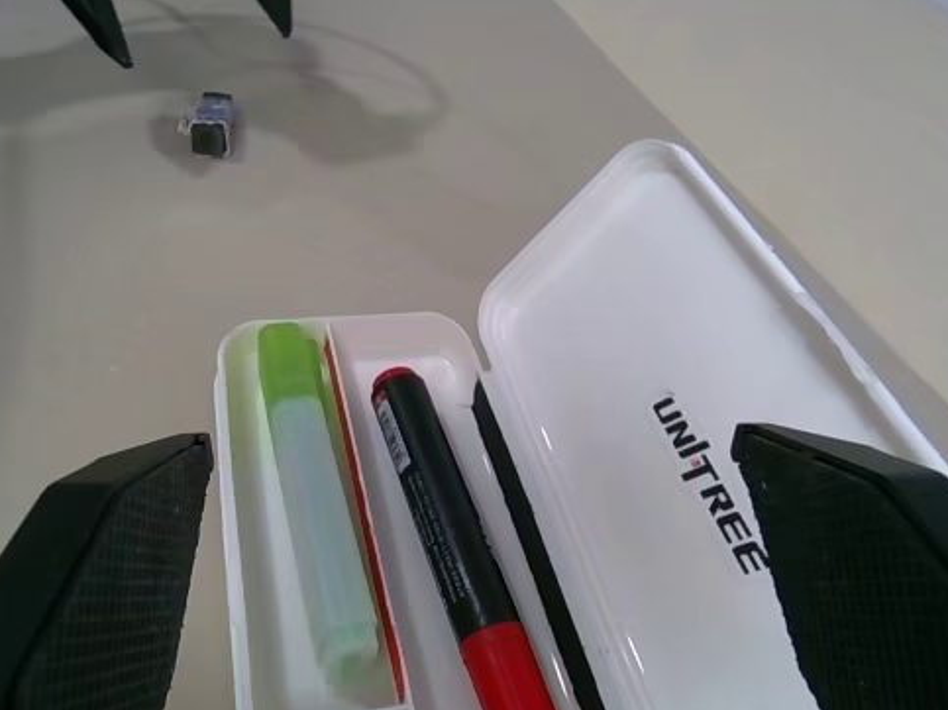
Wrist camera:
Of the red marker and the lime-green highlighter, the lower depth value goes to the red marker.
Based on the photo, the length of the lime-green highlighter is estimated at 4.5 inches.
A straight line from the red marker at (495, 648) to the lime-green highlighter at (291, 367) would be 4.2 inches long.
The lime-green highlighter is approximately 0.7 inches in width.
